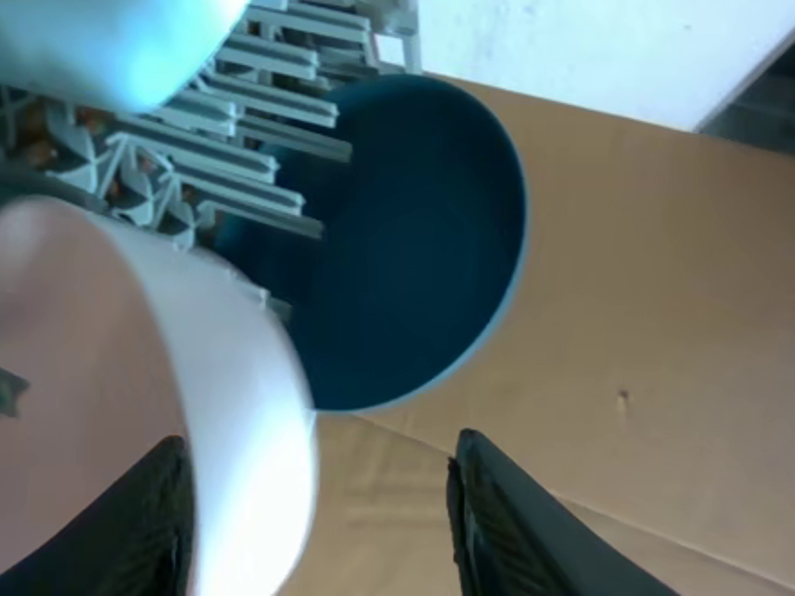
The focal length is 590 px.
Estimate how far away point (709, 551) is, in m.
0.540
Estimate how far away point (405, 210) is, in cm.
34.7
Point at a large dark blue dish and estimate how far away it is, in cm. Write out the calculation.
Pixel: (394, 288)
Opposite edges: (285, 301), (515, 154)
Size in pixels = √((515 - 285)² + (301 - 154)²) = 273 px
True size ≈ 15.8 cm
Depth = focal length × true size / size in pixels = 590 × 15.8 / 273 = 34.1 cm
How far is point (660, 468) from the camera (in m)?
0.561
